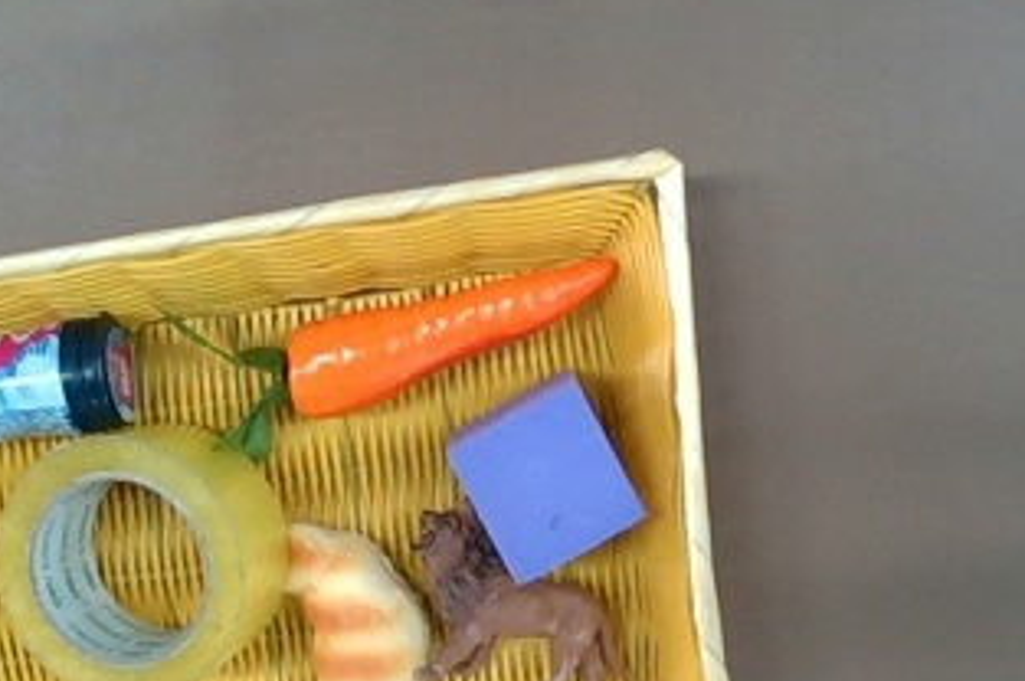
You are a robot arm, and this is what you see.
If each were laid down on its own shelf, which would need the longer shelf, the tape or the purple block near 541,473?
the tape

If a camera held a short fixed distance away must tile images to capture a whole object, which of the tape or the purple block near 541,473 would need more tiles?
the tape

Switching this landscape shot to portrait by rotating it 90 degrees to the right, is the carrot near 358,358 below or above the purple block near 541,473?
above

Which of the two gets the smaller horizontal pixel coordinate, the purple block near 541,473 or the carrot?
the carrot

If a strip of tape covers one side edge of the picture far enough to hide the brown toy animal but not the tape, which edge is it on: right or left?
right

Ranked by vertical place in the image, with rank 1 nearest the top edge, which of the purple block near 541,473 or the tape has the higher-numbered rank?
the tape

